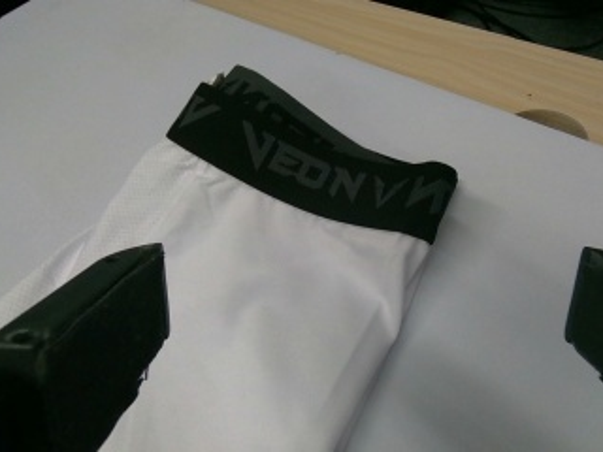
### waistband visible? Reply YES or NO.
YES

### Point (221, 134) vs point (543, 405): is the first one nearer the camera? Reply YES or NO.
NO

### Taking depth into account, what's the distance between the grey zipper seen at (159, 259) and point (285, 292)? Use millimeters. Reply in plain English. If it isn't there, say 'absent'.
absent

### Quick one: how much further out is point (61, 93) than the white cloth seen at (285, 311)? Use millimeters. Reply in plain English. If it isn't there, say 'absent'.
The gap is 163 mm.

### What's the 3D distance point (146, 415) to point (306, 208)? Use millimeters. Reply in plain English.
Somewhere around 116 mm.

